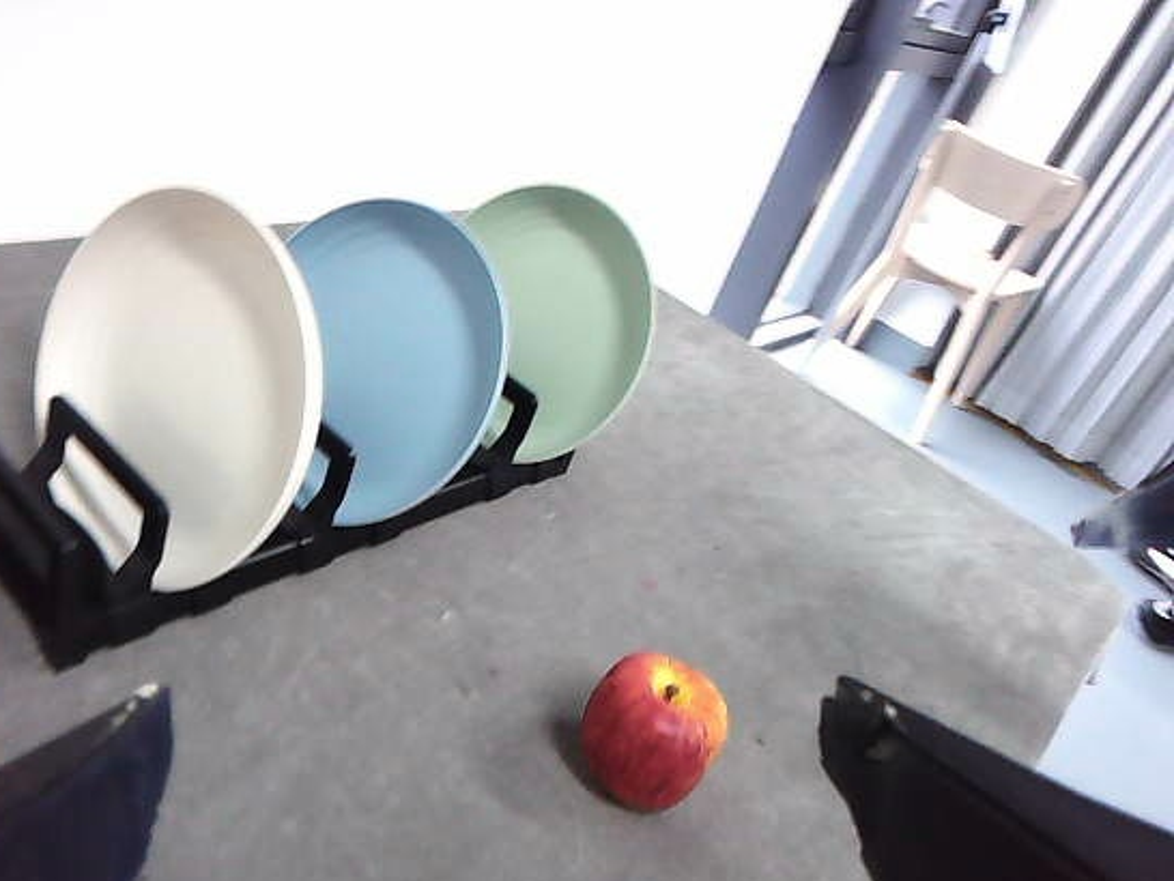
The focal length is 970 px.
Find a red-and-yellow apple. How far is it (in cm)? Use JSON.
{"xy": [654, 729], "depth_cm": 47.5}
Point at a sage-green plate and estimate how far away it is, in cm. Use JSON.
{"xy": [560, 314], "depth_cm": 70.1}
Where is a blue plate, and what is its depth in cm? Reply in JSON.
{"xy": [403, 355], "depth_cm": 58.9}
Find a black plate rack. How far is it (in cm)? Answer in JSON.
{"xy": [35, 564], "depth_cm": 46.5}
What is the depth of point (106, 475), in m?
0.531
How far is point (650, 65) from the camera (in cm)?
111.8
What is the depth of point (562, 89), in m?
1.050
